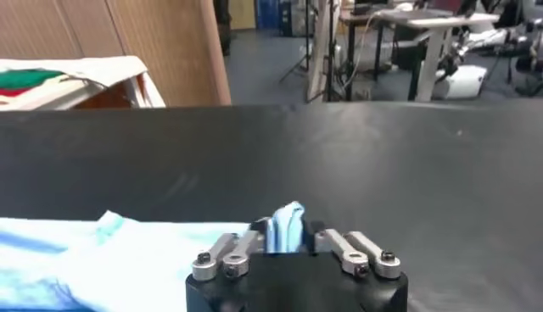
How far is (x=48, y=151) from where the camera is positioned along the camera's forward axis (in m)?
0.450

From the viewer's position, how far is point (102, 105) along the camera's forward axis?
1104 mm

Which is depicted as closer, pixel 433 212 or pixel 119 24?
pixel 433 212

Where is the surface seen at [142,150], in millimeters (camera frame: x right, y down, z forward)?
(-201, -15, 426)

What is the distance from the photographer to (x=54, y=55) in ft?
6.155

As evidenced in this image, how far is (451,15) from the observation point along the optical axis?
1259 mm

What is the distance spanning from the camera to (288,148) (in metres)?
0.392

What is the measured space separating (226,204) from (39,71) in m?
0.887

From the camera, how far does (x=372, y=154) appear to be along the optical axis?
0.362 m

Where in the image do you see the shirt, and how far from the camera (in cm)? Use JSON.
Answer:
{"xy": [110, 253], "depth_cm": 23.7}

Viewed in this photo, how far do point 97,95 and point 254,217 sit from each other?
1066 mm

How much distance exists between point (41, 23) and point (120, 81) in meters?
1.326

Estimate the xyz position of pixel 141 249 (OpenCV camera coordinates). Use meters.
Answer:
(-0.113, 0.077, 0.238)

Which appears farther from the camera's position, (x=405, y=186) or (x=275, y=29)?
(x=275, y=29)

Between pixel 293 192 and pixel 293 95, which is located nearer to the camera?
pixel 293 192

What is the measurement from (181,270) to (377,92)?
288.3 centimetres

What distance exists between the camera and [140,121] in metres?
0.517

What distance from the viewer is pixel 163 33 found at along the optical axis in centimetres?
167.6
